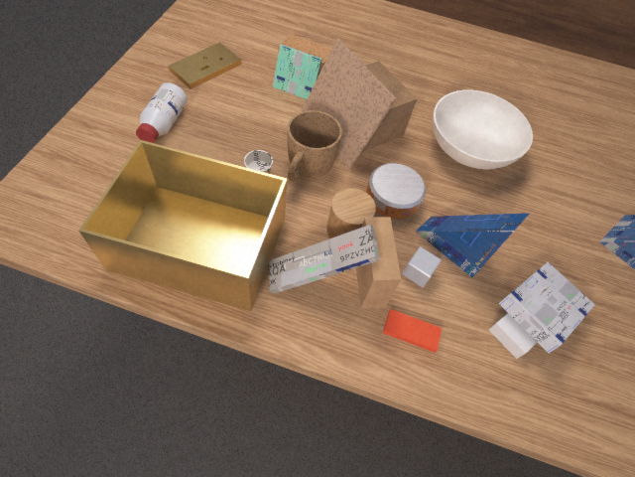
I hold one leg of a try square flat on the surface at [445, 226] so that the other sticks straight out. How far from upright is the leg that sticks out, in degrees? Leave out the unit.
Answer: 49
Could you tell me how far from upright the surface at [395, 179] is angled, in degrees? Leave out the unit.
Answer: 90
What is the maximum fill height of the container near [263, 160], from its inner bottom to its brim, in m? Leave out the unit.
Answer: 0.018
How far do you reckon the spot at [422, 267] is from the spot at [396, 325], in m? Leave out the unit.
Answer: 0.083
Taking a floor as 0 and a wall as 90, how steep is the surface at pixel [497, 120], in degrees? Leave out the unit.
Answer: 51
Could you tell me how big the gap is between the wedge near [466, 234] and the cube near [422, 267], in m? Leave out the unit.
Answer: 0.033
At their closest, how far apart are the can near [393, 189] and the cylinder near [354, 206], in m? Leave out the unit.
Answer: 0.026
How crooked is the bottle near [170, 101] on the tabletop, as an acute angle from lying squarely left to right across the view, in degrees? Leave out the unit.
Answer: 75
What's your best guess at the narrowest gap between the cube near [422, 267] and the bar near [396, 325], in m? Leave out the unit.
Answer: 0.050
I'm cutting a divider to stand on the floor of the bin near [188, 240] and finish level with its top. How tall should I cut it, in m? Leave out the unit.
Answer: 0.091
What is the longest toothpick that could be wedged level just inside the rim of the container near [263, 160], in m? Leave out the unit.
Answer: 0.039
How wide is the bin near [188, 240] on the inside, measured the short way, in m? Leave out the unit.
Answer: 0.138
